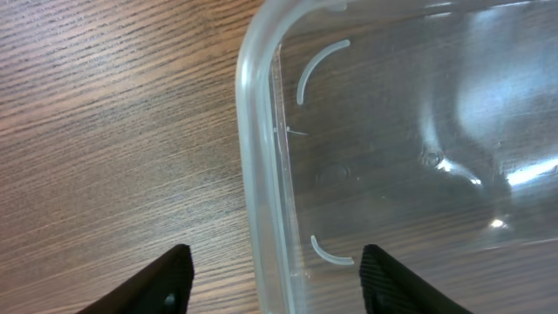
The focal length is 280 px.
So is the container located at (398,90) left of the fingers, or right of them?
Options: right | left
right
How much further along its pointing direction must the tool tip go to reach the level of the container?
Options: 120 mm | 80 mm
80 mm
